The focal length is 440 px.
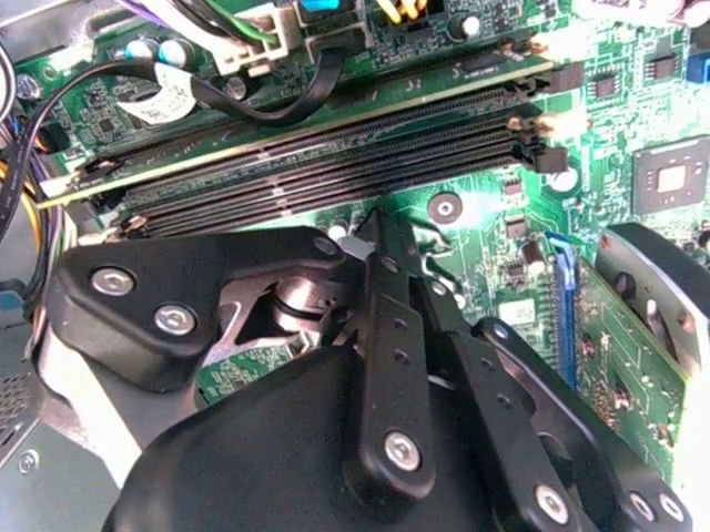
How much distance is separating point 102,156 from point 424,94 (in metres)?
0.11

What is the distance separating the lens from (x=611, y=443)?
3.62 inches

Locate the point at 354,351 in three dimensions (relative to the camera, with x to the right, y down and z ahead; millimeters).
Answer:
(0, 18, 89)

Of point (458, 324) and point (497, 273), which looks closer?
point (458, 324)

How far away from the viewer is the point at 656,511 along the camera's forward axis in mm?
79

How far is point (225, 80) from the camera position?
0.13 metres

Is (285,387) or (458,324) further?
(458,324)

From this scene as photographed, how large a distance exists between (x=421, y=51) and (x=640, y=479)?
0.12 metres

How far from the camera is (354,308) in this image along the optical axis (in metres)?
0.11

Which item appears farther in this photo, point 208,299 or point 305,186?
point 305,186

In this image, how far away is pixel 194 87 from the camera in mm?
118

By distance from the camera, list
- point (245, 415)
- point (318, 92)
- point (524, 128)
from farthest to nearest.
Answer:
point (524, 128)
point (318, 92)
point (245, 415)

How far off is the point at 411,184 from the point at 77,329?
104 millimetres

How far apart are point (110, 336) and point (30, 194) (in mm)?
122

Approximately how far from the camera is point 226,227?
0.513ft

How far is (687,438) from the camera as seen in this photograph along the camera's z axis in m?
0.10

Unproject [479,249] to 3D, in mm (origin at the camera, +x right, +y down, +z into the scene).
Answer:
(46, -5, 161)

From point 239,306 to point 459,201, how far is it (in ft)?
0.29

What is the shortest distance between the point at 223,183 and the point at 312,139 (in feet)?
0.12

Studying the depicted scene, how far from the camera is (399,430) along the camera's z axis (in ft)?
0.22

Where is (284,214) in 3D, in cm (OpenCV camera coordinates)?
(-2.4, -1.7, 15.2)

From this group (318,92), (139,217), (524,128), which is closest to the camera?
(318,92)

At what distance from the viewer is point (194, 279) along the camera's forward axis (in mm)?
82
